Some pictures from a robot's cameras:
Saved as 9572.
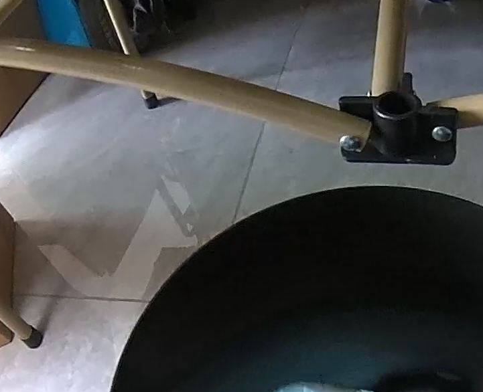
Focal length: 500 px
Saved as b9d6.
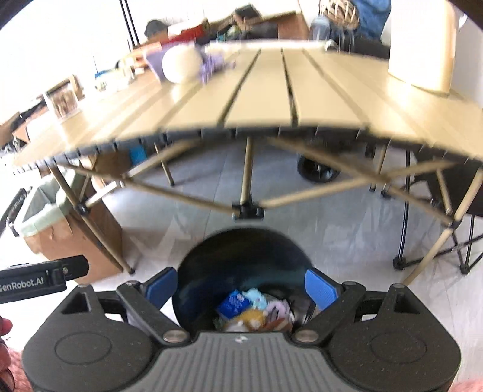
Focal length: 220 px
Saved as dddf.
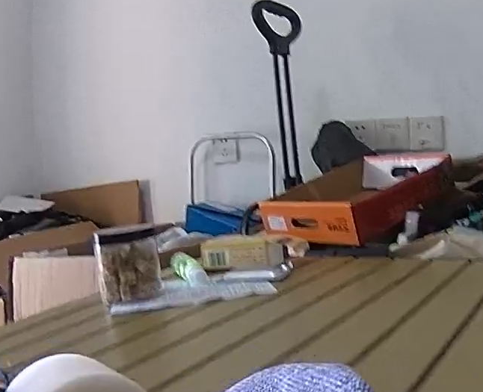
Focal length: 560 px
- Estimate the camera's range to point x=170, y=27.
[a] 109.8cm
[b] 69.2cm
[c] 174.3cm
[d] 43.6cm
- c
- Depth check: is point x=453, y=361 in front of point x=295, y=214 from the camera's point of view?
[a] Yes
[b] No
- a
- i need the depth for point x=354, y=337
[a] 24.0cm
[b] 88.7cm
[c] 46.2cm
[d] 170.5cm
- c
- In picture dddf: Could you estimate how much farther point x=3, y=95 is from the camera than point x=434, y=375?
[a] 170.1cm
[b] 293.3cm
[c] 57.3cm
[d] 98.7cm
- a
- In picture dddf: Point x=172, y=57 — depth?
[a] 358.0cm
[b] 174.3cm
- b
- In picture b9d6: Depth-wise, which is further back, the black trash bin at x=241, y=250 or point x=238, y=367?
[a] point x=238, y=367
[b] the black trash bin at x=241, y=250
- b
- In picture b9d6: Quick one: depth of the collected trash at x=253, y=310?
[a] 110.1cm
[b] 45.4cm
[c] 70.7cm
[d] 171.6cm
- b
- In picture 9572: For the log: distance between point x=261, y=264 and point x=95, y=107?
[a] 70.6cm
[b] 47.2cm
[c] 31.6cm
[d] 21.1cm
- a
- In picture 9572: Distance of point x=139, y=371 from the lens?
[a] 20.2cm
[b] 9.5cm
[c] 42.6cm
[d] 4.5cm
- a
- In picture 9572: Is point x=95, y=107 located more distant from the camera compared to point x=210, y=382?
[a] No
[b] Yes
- b
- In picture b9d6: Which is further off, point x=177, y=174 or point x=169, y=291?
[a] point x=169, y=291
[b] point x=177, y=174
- b
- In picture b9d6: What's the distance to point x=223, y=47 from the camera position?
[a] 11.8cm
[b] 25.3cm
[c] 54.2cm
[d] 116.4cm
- c
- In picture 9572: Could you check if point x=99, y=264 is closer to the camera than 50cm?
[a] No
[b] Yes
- a
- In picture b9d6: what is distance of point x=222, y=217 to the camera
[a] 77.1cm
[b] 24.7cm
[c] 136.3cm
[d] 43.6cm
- a
